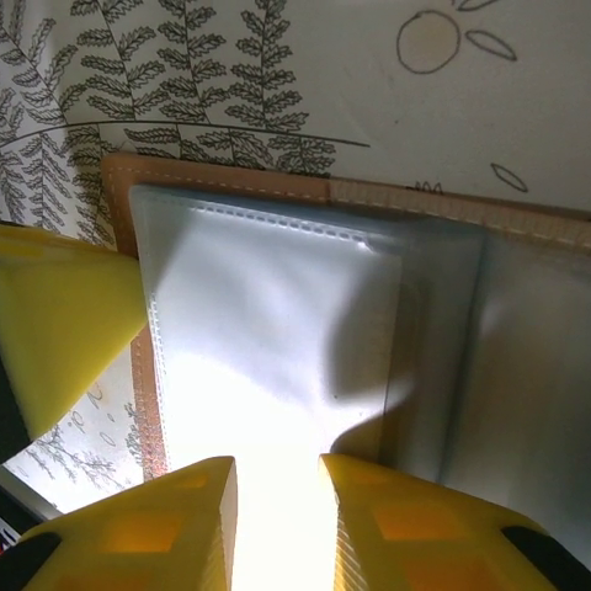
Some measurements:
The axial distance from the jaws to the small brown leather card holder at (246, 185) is 2.2 cm.
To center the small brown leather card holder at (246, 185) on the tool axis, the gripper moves 0.6 cm to the left and 5.2 cm up.
